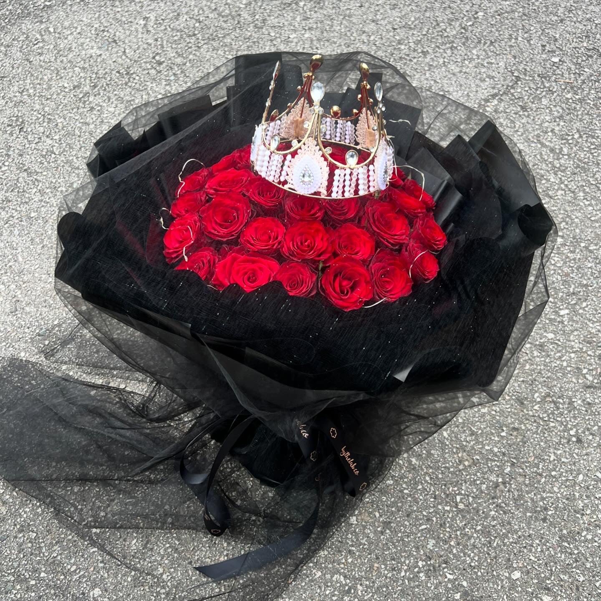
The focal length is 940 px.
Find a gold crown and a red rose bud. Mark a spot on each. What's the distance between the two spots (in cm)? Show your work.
Gold crown: pixel (316, 140), depth ≈ 99.0 cm
Red rose bud: pixel (347, 284), depth ≈ 94.5 cm
Gap in the image plane ≈ 15.4 cm
Depth gap = 99.0 − 94.5 = 4.5 cm
Total distance = √(gap in the image plane² + depth gap²) = √(15.4² + 4.5²) = 16.0 cm
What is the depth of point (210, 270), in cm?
97.2
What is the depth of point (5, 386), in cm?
126.7
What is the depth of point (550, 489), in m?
1.212
